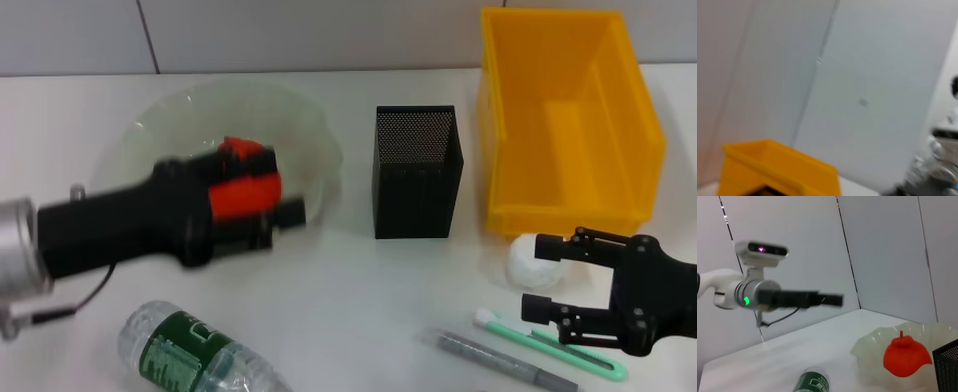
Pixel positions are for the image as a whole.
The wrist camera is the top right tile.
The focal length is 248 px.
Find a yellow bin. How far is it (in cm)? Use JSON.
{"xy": [778, 163], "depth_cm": 55.8}
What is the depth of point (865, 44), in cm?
85.1
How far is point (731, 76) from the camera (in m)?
0.510
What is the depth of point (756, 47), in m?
0.555
